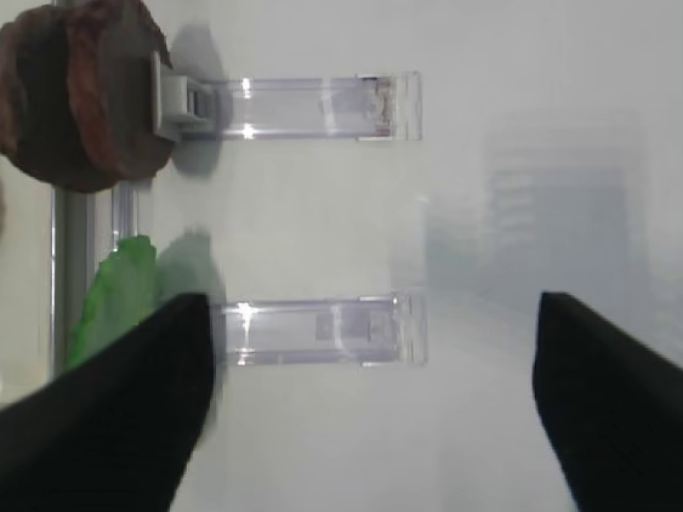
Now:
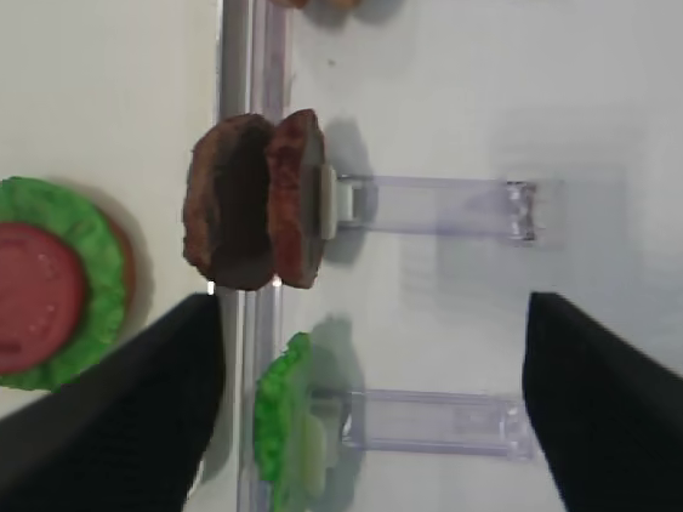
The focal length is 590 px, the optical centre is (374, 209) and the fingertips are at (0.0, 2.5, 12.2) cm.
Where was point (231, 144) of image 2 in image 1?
[42, 27]
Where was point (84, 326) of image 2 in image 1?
out of view
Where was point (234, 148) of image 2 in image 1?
[47, 32]
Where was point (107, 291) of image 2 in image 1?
out of view
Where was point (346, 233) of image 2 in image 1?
[201, 143]
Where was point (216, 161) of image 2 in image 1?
[19, 40]
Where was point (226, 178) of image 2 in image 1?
[36, 63]
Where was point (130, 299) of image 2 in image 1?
out of view
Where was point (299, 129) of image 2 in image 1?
[107, 3]
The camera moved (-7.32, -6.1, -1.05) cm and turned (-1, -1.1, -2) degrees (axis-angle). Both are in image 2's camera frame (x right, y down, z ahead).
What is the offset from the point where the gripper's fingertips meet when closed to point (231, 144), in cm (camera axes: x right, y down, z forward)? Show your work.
Match in image 1: (42, 27)
Lens distortion: small
Without the rotation = (42, 27) rotated by (1, 1.1, 2) degrees = (62, 6)
Shift in x = 62 − 231 = -169 px
Pixels from centre = 62 − 374 = -312 px
Depth = (focal length × move right − pixels from centre × move ahead) ÷ shift = (590 × (-7.32) − (-312) × (-1.05)) ÷ (-169) = (-4318.8 − 327.6) ÷ (-169) = -4646.4 ÷ (-169) = 27.5 cm
Right of the camera = (x − centre x) × depth ÷ focal length = (231 − 374) × 27.5 ÷ 590 = -6.7 cm
Down from the camera = (y − centre y) × depth ÷ focal length = (144 − 209) × 27.5 ÷ 590 = -3.0 cm
From the fingertips = (right, down, depth) − fingertips = (-6.7, -3.0, 27.5) − (0.0, 2.5, 12.2) = (-6.7, -5.5, 15.3) cm
Would the fingertips close on that exact spot? no
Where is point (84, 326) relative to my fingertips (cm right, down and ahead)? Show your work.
Match in image 1: out of view, so can't triangulate
Estimated depth ≈ 33.2 cm
Right of the camera = (x − centre x) × depth ÷ focal length = (84 − 374) × 33.2 ÷ 590 = -16.3 cm
Down from the camera = (y − centre y) × depth ÷ focal length = (326 − 209) × 33.2 ÷ 590 = 6.6 cm
From the fingertips = (right, down, depth) − fingertips = (-16.3, 6.6, 33.2) − (0.0, 2.5, 12.2) = (-16.3, 4.1, 21.0) cm
Would the fingertips close on that exact spot? no
